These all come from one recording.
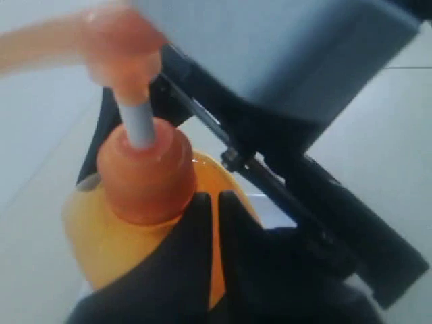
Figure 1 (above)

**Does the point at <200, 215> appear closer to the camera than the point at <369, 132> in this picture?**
yes

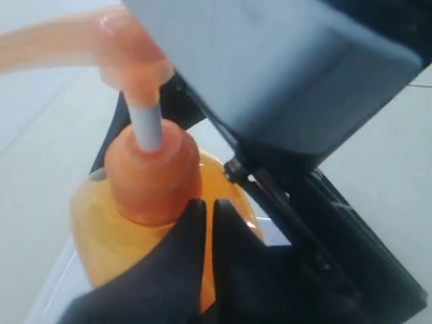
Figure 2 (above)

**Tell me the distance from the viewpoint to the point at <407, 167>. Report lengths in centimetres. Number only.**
44.0

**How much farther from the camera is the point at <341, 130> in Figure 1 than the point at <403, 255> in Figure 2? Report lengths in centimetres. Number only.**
20.5

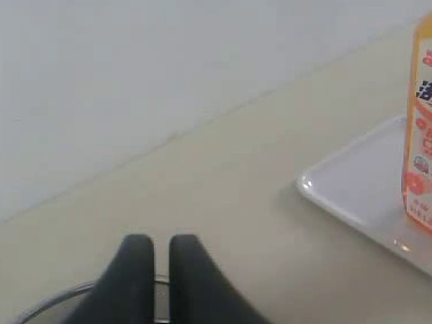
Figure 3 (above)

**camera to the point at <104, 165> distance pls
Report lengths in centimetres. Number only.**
67.0

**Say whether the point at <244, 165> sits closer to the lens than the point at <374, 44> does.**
yes

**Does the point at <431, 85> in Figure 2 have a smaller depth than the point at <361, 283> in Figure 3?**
no

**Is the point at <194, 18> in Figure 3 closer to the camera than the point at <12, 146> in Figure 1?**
no

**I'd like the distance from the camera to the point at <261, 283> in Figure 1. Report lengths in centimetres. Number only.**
6.2

